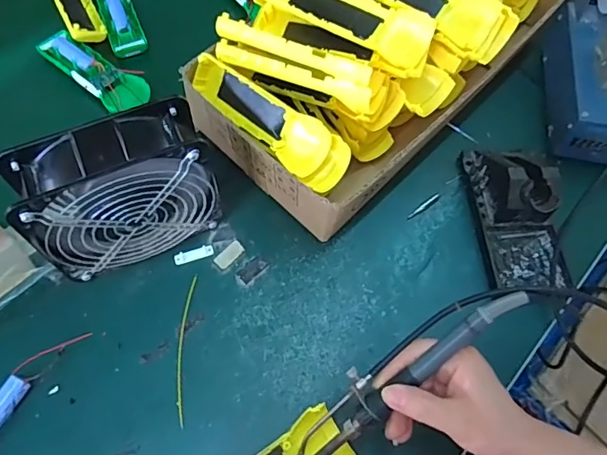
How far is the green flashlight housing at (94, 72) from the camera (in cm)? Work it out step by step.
Edge pixels: (55, 33), (139, 106)
Physical size ≈ 13.0 cm
Apparent size = √((139 - 55)² + (106 - 33)²) = 111 px
Focal length ≈ 490 px
Distance = focal length · physical size / apparent size = 490 · 13.0 / 111 = 57.4 cm
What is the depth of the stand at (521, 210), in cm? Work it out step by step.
Edge pixels: (514, 153), (514, 287)
Physical size ≈ 12.9 cm
Apparent size = 287 - 153 = 134 px
Distance = focal length · physical size / apparent size = 490 · 12.9 / 134 = 47.2 cm
